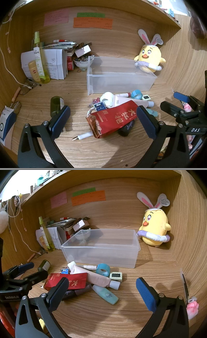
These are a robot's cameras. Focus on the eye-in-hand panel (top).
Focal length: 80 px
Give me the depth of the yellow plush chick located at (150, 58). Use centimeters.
36.6 centimeters
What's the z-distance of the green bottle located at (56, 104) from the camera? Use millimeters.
159 millimeters
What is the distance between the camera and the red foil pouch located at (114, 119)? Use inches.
6.3 inches
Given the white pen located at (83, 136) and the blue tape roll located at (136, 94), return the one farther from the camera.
the blue tape roll
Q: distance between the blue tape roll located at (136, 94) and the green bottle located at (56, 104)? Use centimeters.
22.7 centimeters
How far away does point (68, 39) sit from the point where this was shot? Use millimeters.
350 millimeters
